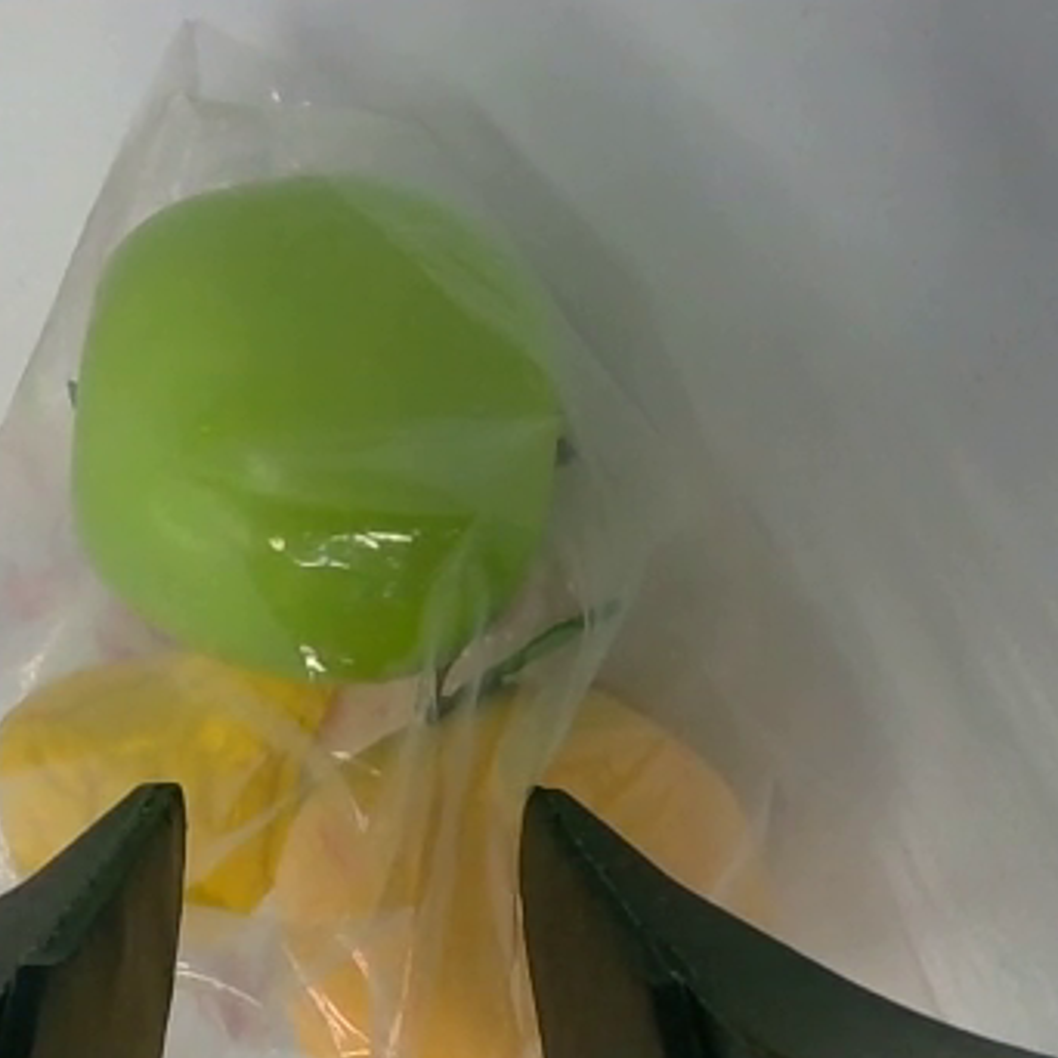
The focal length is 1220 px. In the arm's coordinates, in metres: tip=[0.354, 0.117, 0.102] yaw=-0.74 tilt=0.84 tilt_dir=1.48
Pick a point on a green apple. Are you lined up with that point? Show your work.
Green apple: pixel (320, 416)
Where the gripper would land, going straight down: (483, 745)
Error right in the picture ≈ -0.014 m
Error up in the picture ≈ 0.048 m
Picture right, in the arm's axes = (cos(yaw), sin(yaw)) = (cos(-0.74), sin(-0.74)) = (0.738, -0.674)
Picture up, in the arm's axes = (-sin(yaw), cos(yaw)) = (0.674, 0.738)
Move = error right * picture right + error up * picture up = -0.014 * (0.738, -0.674) + 0.048 * (0.674, 0.738) = (0.022, 0.045) m
Target = tip + move = (0.354, 0.117) + (0.022, 0.045) = (0.376, 0.162) m
Length of the move = sqrt(0.022^2 + 0.045^2) = 0.050 m
Lined up (within 0.02 m)? 0.050 >= 0.02, so no
